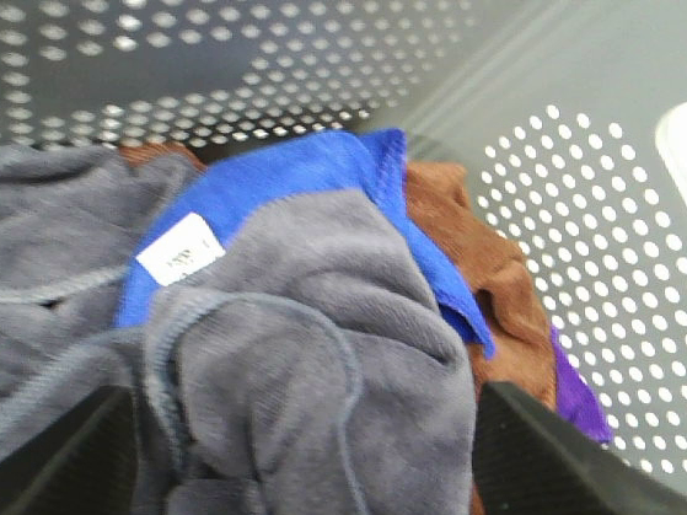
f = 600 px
<question>Whether the grey perforated basket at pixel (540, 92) is to the gripper's right.</question>
<answer>Yes</answer>
<question>Whether the brown cloth at pixel (487, 258) is to the gripper's right.</question>
<answer>Yes</answer>
<question>Whether the blue cloth at pixel (328, 160) is to the gripper's right.</question>
<answer>Yes</answer>
<question>How much does the wrist need to advance for the fingertips to be even with the grey perforated basket? [inches]</question>
<answer>6.9 inches in the pointing direction.</answer>
